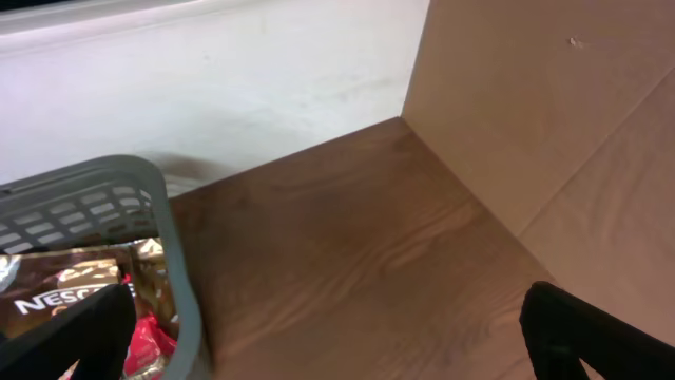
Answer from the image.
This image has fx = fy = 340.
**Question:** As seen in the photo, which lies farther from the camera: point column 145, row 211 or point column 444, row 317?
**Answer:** point column 444, row 317

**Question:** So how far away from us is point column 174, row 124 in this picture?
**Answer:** approx. 61.8 centimeters

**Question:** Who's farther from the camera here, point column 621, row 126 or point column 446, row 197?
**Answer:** point column 446, row 197

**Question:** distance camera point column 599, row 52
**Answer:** approx. 44.6 centimeters

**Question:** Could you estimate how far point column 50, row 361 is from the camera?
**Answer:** approx. 6.4 centimeters

